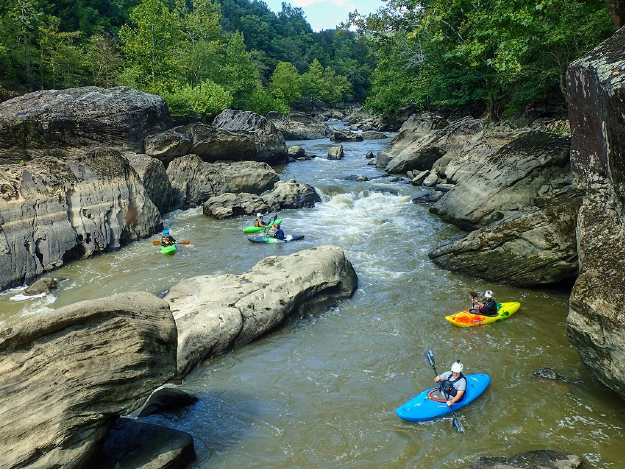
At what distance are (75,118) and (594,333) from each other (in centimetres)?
1907

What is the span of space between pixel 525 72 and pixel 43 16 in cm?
3195

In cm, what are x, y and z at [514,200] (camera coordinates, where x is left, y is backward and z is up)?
(-649, -1507, 109)

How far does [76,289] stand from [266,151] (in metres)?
18.2

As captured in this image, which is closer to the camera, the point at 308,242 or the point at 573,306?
the point at 573,306

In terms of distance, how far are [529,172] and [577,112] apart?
6850 millimetres

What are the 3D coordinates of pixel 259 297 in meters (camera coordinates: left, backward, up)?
(1.14, -10.13, -1.35)

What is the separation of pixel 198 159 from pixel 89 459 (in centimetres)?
1778

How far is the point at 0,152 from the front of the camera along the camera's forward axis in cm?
1749

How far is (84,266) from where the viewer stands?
45.8 feet

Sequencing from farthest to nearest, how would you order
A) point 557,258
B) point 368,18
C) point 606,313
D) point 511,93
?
1. point 511,93
2. point 368,18
3. point 557,258
4. point 606,313

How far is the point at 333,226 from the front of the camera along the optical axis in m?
17.8

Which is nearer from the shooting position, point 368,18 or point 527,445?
point 527,445

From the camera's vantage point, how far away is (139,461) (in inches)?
224

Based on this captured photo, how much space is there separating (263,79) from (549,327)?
220ft

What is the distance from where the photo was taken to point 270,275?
11.3 metres

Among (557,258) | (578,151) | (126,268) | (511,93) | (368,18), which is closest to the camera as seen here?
(578,151)

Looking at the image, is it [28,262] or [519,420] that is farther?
[28,262]

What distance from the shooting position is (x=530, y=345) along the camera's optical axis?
30.8ft

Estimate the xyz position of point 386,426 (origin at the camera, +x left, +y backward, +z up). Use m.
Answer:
(-1.15, -7.29, -2.98)

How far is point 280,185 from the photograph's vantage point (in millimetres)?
21438

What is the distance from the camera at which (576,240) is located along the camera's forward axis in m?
8.32

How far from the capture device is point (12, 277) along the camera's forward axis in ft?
40.6
